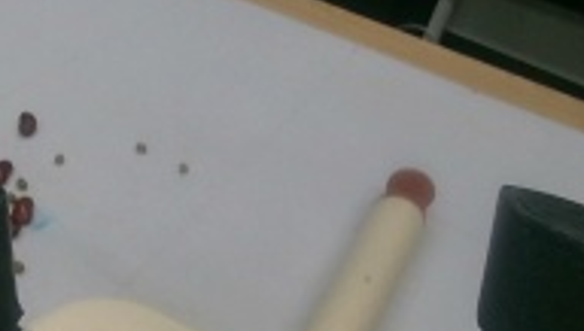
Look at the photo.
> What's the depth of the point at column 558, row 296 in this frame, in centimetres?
8.6 centimetres
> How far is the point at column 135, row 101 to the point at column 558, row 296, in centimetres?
28.3 centimetres
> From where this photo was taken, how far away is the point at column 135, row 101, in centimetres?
34.0 centimetres
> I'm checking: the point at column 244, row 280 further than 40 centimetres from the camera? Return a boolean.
false
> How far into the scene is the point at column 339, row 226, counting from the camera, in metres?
0.302 metres
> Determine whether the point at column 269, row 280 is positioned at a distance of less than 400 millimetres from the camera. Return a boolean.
true
